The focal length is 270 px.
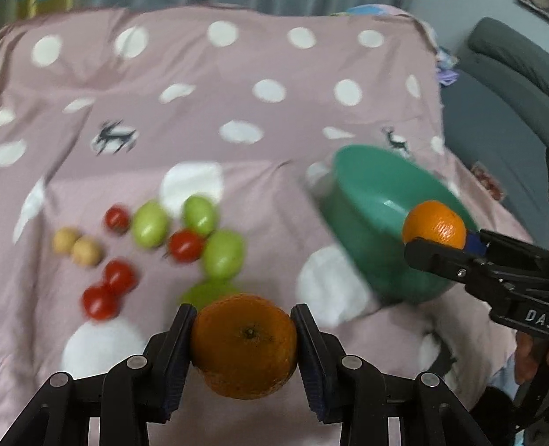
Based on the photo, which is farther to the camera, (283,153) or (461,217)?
(283,153)

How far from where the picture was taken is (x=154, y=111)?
0.41 m

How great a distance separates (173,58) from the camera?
470 mm

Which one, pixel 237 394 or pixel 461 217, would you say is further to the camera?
pixel 461 217

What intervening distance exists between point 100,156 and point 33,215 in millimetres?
143

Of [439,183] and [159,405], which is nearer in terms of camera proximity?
[159,405]

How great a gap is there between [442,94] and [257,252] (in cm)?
86.3

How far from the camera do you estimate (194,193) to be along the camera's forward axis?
0.933 ft

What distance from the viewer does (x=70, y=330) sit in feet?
0.50

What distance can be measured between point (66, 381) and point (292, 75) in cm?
66.0

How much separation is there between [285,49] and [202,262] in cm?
57.6

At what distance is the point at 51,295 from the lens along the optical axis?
6.39 inches

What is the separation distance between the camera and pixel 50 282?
16.8 centimetres

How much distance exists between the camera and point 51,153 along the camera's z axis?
0.27 meters

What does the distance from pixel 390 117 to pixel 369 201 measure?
38.5 cm

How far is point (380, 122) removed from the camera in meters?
0.61

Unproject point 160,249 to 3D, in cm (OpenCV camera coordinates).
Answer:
(-10.4, 2.4, 23.3)

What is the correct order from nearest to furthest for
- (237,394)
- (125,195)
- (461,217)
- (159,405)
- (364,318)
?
(159,405), (237,394), (364,318), (125,195), (461,217)

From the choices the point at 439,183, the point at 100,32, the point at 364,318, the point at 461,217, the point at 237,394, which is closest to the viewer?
the point at 237,394

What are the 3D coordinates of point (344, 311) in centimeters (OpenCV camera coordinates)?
(6.1, 7.4, 21.8)

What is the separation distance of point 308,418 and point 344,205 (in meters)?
0.17

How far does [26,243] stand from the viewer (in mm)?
159

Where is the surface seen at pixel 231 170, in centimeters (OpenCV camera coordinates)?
(-4.9, -6.1, 30.5)
